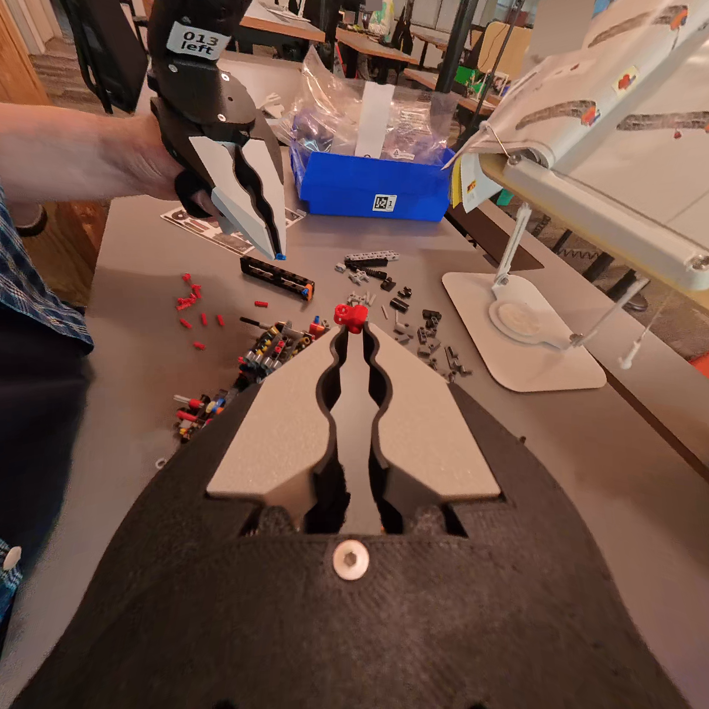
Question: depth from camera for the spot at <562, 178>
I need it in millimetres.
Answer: about 298 mm

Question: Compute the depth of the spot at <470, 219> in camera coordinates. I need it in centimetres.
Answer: about 63.0 cm

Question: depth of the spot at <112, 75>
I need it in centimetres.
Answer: about 136.3 cm

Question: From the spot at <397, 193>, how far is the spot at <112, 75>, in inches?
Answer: about 69.2 in

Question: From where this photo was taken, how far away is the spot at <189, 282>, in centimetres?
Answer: about 37.4 cm

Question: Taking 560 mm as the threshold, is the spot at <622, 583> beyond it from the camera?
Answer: no

